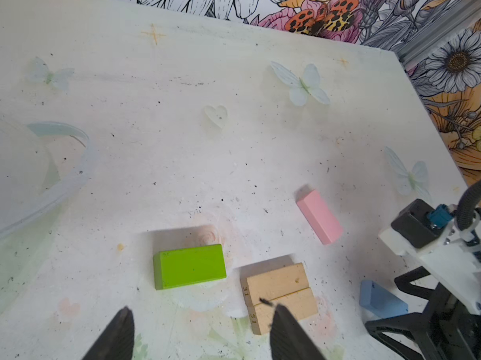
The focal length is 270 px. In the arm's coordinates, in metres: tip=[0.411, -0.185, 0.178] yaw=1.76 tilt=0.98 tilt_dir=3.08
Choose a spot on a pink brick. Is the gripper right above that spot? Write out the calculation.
Pink brick: pixel (325, 224)
Going straight down, the gripper lands at: (135, 321)
Error right in the picture: about 0.219 m
Error up in the picture: about 0.098 m
Picture right, in the arm's axes = (cos(yaw), sin(yaw)) = (cos(1.76), sin(1.76)) = (-0.188, 0.982)
Picture up, in the arm's axes = (-sin(yaw), cos(yaw)) = (-0.982, -0.188)
Move = error right * picture right + error up * picture up = 0.219 * (-0.188, 0.982) + 0.098 * (-0.982, -0.188) = (-0.137, 0.197) m
Goal = tip + move = (0.411, -0.185) + (-0.137, 0.197) = (0.274, 0.012) m
Length of the move = sqrt((-0.137)^2 + 0.197^2) = 0.240 m
Lined up (within 0.02 m)? 0.240 >= 0.02, so no
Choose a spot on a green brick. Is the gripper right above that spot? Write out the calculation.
Green brick: pixel (183, 267)
Going straight down, the gripper lands at: (135, 321)
Error right in the picture: about 0.032 m
Error up in the picture: about 0.040 m
Picture right, in the arm's axes = (cos(yaw), sin(yaw)) = (cos(1.76), sin(1.76)) = (-0.188, 0.982)
Picture up, in the arm's axes = (-sin(yaw), cos(yaw)) = (-0.982, -0.188)
Move = error right * picture right + error up * picture up = 0.032 * (-0.188, 0.982) + 0.040 * (-0.982, -0.188) = (-0.045, 0.024) m
Goal = tip + move = (0.411, -0.185) + (-0.045, 0.024) = (0.366, -0.161) m
Length of the move = sqrt((-0.045)^2 + 0.024^2) = 0.051 m
Lined up (within 0.02 m)? 0.051 >= 0.02, so no
